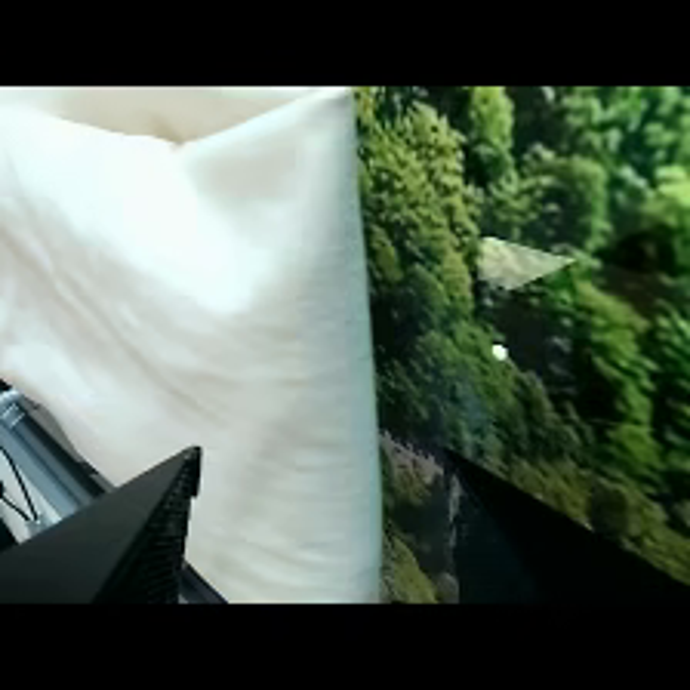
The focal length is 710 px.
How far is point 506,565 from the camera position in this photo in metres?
0.123

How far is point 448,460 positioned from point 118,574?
0.254 ft

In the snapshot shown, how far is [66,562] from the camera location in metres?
0.109

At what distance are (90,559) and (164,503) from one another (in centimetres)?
2.9

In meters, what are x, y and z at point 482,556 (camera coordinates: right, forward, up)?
(0.035, 0.136, -0.033)

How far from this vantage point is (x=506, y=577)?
123 millimetres

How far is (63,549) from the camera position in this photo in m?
0.113

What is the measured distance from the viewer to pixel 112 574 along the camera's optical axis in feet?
0.376

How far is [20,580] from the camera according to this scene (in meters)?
0.104

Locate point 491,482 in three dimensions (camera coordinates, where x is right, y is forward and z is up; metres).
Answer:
(0.039, 0.142, -0.020)

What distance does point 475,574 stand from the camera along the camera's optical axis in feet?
0.460

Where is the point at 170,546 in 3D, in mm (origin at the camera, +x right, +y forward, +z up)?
(-27, 146, -34)

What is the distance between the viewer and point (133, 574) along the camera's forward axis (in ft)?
0.411

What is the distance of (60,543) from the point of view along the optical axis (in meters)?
0.116
